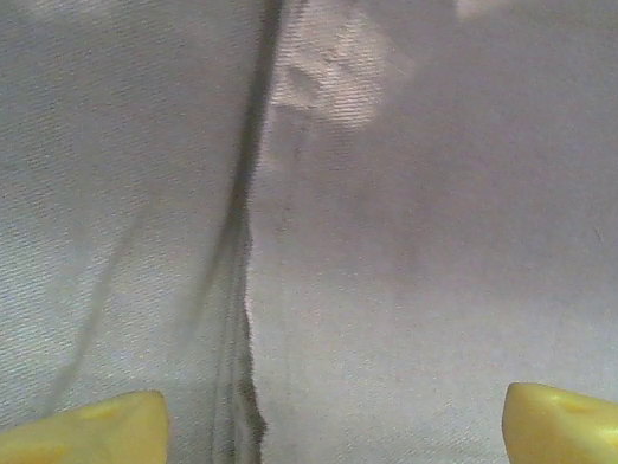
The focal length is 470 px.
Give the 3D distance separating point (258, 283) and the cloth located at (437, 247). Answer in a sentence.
It comes to 7.1 centimeters.
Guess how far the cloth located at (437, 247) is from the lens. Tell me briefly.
18.2 centimeters, roughly.
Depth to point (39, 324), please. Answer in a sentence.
The camera is 15.5 centimeters from point (39, 324).
